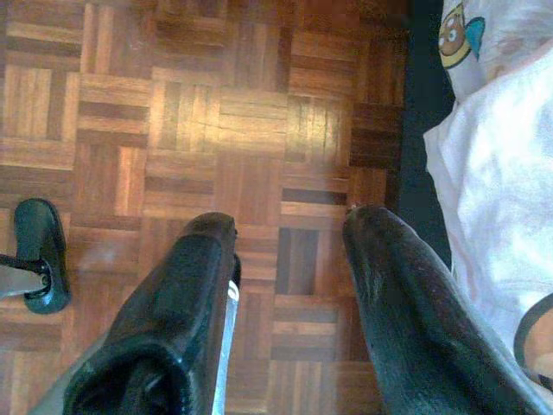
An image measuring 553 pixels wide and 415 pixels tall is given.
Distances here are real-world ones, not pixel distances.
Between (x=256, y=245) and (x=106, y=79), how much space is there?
1.368ft

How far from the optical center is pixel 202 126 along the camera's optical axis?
652 millimetres

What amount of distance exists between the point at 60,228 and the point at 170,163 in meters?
0.23

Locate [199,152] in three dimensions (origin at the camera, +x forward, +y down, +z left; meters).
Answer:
(0.656, -0.100, 0.138)

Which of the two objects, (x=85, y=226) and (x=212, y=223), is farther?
(x=85, y=226)

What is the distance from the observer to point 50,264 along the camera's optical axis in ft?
2.03

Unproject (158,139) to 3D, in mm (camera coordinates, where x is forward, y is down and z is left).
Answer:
(646, -123, 212)

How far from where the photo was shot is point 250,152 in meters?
0.67

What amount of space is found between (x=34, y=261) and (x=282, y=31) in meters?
0.62

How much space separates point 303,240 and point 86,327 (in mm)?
448

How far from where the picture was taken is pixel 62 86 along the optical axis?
622mm

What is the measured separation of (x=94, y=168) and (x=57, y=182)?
0.232 feet

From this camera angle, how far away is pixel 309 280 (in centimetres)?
69.9

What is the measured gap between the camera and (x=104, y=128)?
0.63 metres

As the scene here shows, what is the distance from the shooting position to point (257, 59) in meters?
0.65

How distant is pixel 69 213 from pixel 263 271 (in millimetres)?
380

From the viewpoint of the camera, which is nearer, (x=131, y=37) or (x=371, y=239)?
(x=371, y=239)

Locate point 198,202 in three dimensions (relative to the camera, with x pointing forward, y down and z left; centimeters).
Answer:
(66.2, -0.4, 14.0)

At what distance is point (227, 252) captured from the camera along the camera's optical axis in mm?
82

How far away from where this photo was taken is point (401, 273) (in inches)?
2.58

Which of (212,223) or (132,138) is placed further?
(132,138)
